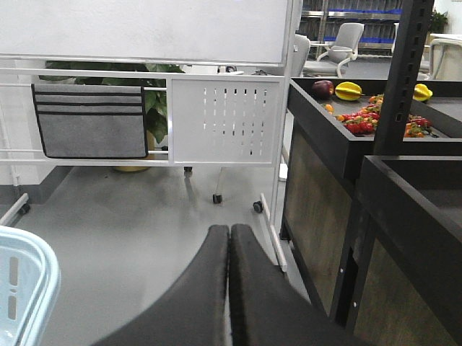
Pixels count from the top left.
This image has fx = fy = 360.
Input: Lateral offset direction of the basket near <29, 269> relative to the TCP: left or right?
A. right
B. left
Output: B. left
